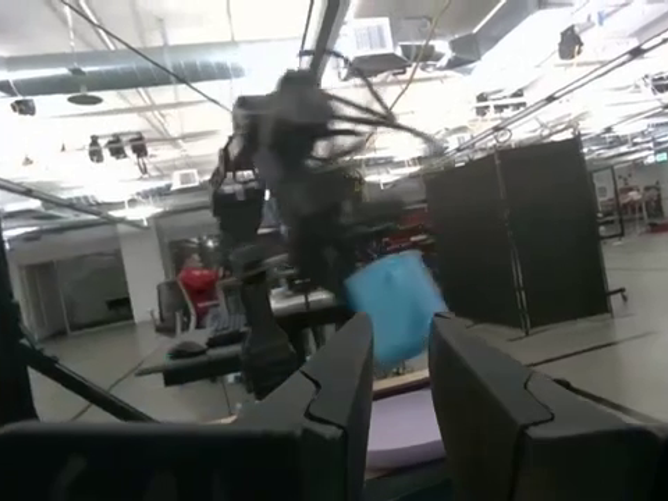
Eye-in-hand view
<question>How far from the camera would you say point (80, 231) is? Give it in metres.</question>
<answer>About 5.19 m.</answer>
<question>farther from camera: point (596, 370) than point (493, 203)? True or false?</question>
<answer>false</answer>
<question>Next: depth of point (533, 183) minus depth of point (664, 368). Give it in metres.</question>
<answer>1.21 m farther.</answer>
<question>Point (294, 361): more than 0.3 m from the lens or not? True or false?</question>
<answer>true</answer>
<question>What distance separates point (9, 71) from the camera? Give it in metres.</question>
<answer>I'd estimate 3.32 m.</answer>
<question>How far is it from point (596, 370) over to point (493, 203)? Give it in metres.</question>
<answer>It comes to 1.72 m.</answer>
